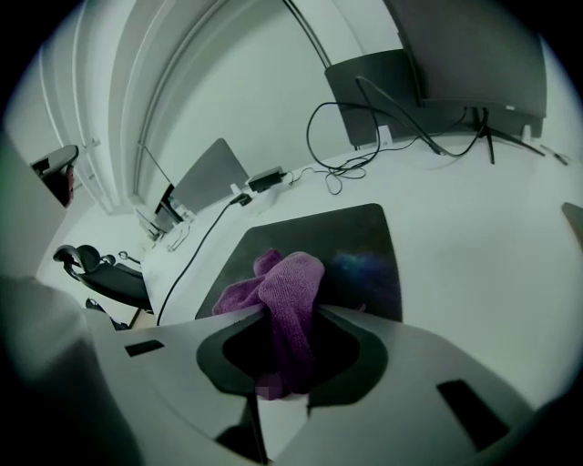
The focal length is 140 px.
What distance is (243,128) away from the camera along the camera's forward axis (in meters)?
0.646

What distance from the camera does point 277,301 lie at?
90 mm

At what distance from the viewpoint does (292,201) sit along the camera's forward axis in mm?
306

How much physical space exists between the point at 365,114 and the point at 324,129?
1.061 ft

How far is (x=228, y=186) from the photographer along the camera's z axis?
633mm

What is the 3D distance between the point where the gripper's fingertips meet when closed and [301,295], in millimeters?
18

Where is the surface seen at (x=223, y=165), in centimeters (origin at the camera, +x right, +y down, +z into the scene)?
(-31.3, -29.7, 54.3)

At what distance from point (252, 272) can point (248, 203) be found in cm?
21.2

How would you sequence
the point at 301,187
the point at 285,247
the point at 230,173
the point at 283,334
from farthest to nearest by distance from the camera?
the point at 230,173 > the point at 301,187 > the point at 285,247 > the point at 283,334

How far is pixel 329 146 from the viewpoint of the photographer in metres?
0.606

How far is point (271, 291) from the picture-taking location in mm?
94

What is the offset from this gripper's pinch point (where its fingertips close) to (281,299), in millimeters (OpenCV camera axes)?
(-1, -5, -16)

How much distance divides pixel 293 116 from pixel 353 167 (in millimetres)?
501

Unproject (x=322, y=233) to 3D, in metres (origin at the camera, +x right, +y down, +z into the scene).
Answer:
(0.040, 0.003, 0.185)

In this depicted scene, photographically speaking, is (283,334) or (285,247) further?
(285,247)

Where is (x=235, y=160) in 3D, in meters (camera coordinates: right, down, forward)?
(-0.243, -0.296, 0.513)

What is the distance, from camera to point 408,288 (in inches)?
3.67

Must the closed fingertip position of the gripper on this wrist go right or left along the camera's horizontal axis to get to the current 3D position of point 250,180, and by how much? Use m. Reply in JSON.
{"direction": "left", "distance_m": 0.112}

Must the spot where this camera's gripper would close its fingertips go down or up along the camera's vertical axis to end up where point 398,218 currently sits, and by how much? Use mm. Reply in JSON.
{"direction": "up", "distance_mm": 69}

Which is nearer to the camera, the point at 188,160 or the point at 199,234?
the point at 199,234

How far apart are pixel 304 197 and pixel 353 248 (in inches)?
7.06

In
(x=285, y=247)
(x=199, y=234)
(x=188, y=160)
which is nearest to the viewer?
(x=285, y=247)

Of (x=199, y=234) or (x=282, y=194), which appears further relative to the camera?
(x=199, y=234)

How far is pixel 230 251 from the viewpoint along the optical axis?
10.78 inches

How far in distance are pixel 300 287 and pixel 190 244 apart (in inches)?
22.01

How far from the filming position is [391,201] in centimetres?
17.1

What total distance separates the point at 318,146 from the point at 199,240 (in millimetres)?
678
